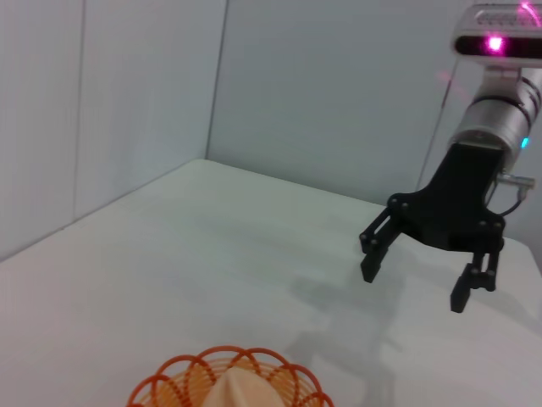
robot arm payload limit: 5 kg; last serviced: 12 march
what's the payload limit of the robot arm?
5 kg

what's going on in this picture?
a robot arm with a black gripper hangs over a white table, with an orange woven basket holding something pale partly in view at the bottom.

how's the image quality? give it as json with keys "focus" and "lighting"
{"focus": "a bit soft", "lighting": "bright"}

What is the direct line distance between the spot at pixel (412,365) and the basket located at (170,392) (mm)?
about 233mm

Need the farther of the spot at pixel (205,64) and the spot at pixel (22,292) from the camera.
the spot at pixel (205,64)

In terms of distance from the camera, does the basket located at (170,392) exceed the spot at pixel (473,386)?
no

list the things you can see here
robot arm, black gripper, basket, pale item, white table, white walls

